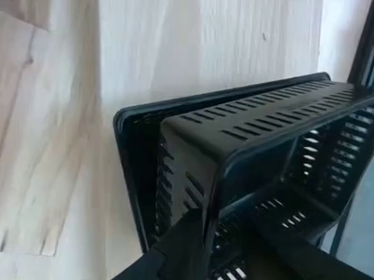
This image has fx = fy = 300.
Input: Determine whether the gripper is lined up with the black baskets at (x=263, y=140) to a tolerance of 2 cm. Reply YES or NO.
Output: NO.
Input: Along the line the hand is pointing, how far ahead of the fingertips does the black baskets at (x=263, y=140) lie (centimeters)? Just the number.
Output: 1.2
